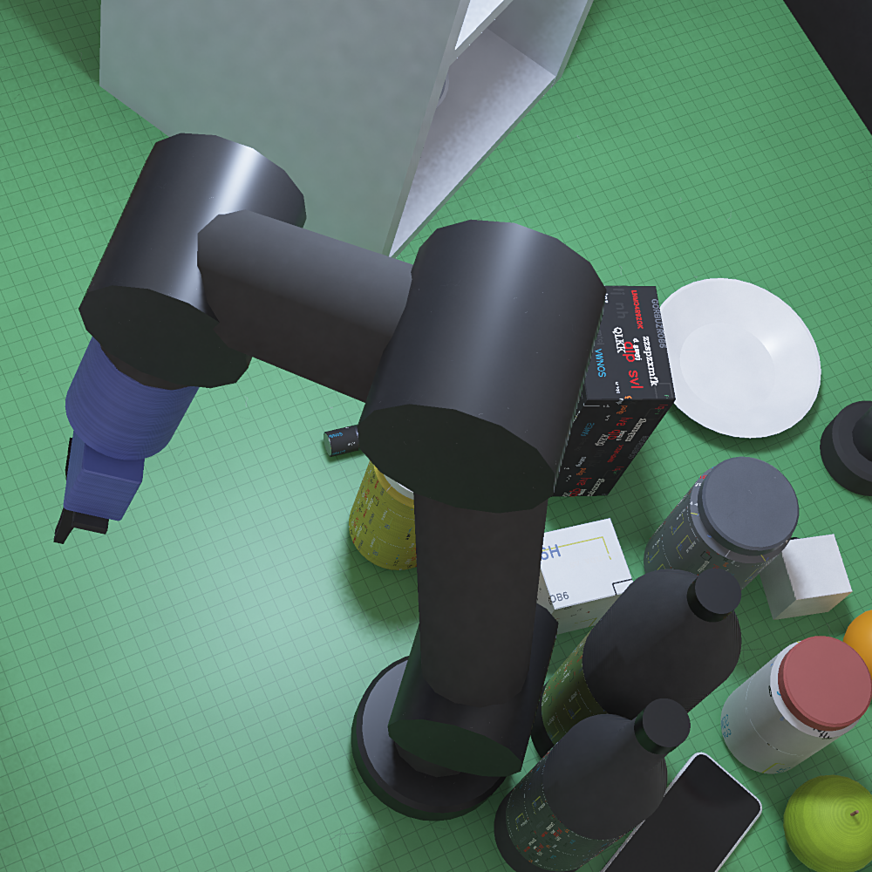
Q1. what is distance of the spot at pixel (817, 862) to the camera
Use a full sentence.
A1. The spot at pixel (817, 862) sits 1.26 metres from the camera.

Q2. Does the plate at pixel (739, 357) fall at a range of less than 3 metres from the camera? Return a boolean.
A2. True

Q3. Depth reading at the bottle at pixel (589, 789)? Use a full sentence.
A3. Seen from the camera, the bottle at pixel (589, 789) lies at a depth of 1.08 metres.

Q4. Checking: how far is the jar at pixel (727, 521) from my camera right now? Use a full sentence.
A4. From where the picture was taken, the jar at pixel (727, 521) is about 1.25 metres away.

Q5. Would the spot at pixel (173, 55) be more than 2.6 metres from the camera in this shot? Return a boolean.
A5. False

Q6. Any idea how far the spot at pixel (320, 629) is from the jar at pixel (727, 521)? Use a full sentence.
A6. Taking depth into account, the spot at pixel (320, 629) and the jar at pixel (727, 521) are 0.32 metres apart.

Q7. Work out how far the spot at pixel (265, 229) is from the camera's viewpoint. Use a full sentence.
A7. The spot at pixel (265, 229) sits 0.85 metres from the camera.

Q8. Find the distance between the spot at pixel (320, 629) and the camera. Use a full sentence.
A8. From the viewpoint of this photo, the spot at pixel (320, 629) is 1.31 metres away.

